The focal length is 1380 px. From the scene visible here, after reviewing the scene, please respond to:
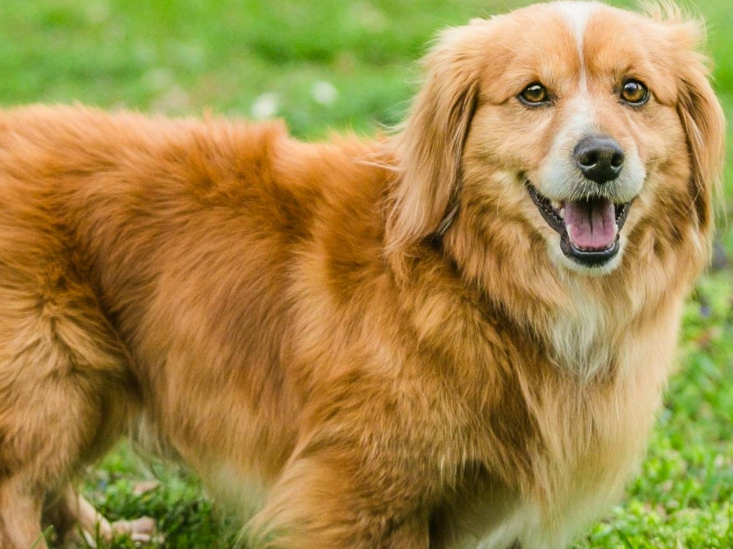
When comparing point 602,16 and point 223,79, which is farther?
point 223,79

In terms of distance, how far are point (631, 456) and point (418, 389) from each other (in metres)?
0.59

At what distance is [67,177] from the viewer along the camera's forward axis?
3.49 m

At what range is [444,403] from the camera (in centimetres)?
315

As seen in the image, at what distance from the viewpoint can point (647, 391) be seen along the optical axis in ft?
11.1

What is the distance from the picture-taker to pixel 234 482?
351 centimetres

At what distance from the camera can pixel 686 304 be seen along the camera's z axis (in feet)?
15.1

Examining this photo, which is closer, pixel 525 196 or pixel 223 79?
pixel 525 196

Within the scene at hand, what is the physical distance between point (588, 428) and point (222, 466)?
94 centimetres

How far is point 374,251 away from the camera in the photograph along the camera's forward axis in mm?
3261

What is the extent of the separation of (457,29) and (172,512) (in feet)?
5.15

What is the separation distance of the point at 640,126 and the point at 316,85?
128 inches

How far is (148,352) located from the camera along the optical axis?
3.49 meters

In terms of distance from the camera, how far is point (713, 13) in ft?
25.6

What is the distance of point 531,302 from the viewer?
3.15 m

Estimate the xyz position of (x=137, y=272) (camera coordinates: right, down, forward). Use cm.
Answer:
(-58, -1, 345)

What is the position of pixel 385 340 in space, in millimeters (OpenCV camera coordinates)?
(43, 153, 3168)

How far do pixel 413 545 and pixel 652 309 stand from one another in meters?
0.80

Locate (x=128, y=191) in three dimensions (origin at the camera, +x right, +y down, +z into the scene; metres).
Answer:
(-0.60, -0.21, 3.46)

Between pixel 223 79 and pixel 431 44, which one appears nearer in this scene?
pixel 431 44

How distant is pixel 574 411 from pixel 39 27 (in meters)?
5.12
